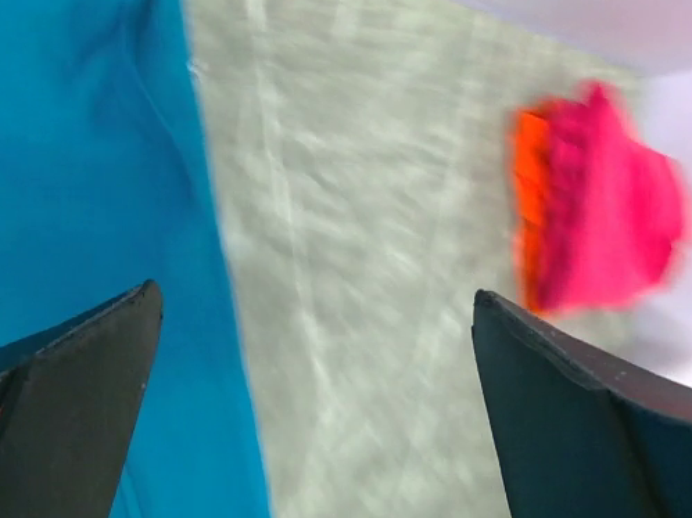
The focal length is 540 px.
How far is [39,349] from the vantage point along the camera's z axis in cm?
9.6

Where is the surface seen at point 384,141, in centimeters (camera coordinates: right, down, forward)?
(2.8, -8.6, 39.4)

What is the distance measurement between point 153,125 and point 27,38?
0.223 feet

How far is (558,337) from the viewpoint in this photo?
109mm

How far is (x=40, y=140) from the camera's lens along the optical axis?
24.9 centimetres

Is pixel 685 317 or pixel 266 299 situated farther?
pixel 685 317

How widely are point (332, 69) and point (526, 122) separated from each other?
0.704ft

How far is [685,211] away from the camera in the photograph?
0.59m

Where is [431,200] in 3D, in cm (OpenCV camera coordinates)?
(6.8, -4.7, 43.2)

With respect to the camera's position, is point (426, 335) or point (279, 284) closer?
point (279, 284)

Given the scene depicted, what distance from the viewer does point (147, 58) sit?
10.79 inches

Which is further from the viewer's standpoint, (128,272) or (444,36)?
(444,36)

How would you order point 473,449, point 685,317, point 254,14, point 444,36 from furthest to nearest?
point 685,317 > point 473,449 > point 444,36 > point 254,14

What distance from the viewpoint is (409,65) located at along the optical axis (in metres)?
0.40

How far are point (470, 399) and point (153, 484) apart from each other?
0.28 m

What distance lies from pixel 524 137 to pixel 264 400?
1.068 ft

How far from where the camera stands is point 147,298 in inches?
5.58

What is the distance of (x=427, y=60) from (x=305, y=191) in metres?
0.15

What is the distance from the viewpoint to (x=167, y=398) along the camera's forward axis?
0.30 metres

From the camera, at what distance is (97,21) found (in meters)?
0.26

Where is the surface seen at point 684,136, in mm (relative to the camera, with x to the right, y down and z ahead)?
(426, -155, 678)

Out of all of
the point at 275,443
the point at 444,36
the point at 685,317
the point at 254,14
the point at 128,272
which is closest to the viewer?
the point at 128,272

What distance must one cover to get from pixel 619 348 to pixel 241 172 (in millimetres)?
560
